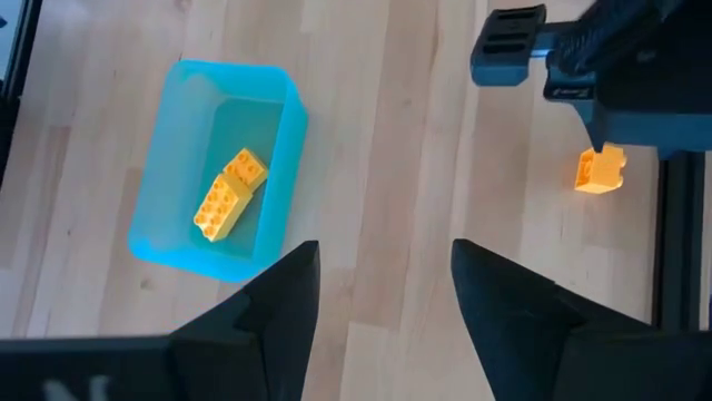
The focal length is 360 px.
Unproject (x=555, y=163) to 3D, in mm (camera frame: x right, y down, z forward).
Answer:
(175, -31, 309)

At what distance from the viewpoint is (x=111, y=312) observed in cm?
39.9

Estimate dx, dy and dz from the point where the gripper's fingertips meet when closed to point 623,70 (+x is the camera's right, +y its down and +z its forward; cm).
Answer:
(10.0, -7.1, 3.7)

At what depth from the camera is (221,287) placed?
37.1 centimetres

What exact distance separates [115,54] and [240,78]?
0.738 feet

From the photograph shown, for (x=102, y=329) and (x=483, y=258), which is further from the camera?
(x=102, y=329)

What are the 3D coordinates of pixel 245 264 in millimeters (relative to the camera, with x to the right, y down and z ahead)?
(-101, 61, 340)

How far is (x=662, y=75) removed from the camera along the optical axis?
0.451 feet

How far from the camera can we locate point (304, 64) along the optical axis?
37.9cm

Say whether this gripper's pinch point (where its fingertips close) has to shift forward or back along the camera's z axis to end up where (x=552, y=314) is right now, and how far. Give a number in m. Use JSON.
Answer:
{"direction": "back", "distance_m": 0.046}

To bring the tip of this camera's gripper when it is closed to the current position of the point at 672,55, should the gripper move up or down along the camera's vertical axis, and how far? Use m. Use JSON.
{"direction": "up", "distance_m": 0.073}

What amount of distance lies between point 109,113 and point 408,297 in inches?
16.11

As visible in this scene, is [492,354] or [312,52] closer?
[492,354]

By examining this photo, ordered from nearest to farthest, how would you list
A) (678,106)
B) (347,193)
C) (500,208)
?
(678,106) < (500,208) < (347,193)

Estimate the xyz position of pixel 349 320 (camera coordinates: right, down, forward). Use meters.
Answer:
(-0.002, 0.112, 0.337)

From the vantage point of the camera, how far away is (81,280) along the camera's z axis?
1.357 feet

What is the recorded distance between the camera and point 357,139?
0.355 m

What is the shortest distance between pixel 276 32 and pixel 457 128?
22.2 centimetres

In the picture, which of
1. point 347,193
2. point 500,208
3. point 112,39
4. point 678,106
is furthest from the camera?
point 112,39

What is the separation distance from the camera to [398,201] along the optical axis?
0.338m

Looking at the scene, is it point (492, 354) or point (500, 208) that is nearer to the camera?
point (492, 354)

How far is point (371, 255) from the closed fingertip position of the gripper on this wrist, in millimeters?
232

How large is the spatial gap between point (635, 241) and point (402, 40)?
0.270 meters

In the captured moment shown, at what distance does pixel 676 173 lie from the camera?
0.280 metres

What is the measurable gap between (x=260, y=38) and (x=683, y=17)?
36.2 cm

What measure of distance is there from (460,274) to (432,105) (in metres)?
0.267

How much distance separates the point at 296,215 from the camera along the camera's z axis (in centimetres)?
36.1
